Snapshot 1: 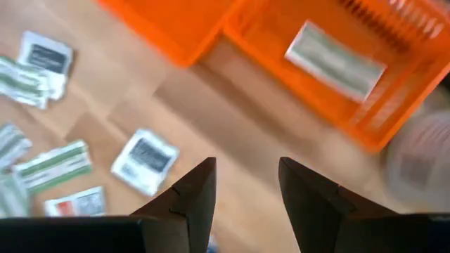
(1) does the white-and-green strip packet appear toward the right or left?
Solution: Right.
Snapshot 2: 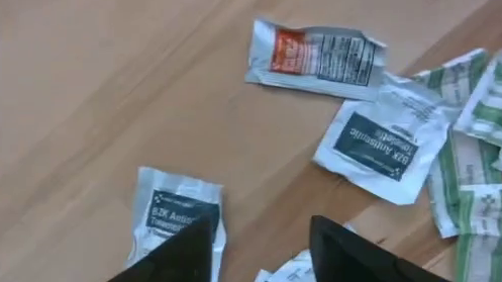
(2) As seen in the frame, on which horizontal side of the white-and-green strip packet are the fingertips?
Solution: Left.
